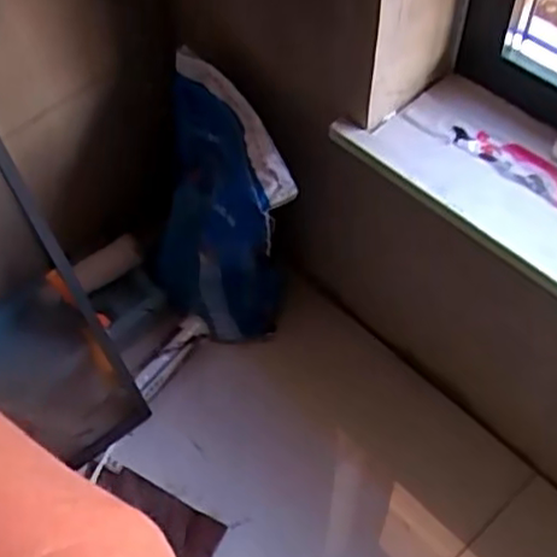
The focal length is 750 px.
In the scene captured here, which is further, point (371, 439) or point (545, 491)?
point (371, 439)

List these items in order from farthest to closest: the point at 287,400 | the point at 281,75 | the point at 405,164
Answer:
the point at 287,400
the point at 281,75
the point at 405,164

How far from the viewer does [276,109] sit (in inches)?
48.29

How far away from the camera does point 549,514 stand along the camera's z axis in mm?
1387

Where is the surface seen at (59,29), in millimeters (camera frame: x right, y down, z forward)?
(-351, -400, 1185)

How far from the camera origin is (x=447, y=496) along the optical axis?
59.34 inches

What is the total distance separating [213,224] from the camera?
1273 millimetres

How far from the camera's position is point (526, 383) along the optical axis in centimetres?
128.4

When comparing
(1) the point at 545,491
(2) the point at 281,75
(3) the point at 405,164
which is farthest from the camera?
(1) the point at 545,491

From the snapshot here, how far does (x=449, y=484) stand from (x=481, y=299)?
46.1 cm

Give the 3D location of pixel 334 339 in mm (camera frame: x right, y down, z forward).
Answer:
(111, 122, 1497)

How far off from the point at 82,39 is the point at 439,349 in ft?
2.72

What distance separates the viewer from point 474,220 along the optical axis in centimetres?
105.5

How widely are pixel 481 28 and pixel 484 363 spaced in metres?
0.57

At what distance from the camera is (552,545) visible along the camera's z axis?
139.7cm

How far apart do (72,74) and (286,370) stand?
2.312ft

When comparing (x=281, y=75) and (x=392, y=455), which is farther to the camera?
(x=392, y=455)

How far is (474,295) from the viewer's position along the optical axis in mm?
1235

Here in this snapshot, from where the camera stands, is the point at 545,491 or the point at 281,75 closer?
the point at 281,75

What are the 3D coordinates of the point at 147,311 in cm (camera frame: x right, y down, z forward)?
(-25.9, 6.6, 145.5)

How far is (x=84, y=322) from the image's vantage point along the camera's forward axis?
4.309ft

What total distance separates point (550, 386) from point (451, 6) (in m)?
0.61

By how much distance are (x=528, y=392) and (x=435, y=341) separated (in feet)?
0.60
